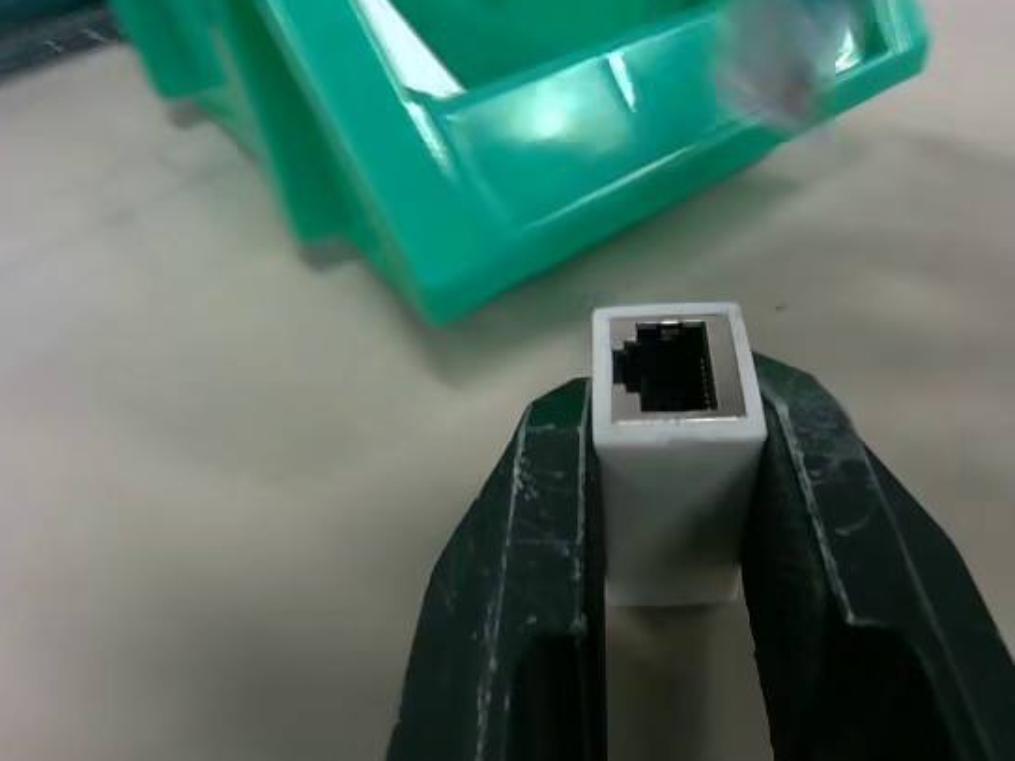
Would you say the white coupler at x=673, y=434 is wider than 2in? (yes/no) no
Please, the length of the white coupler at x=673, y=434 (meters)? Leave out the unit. 0.038
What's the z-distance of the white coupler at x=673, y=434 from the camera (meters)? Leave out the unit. 0.075
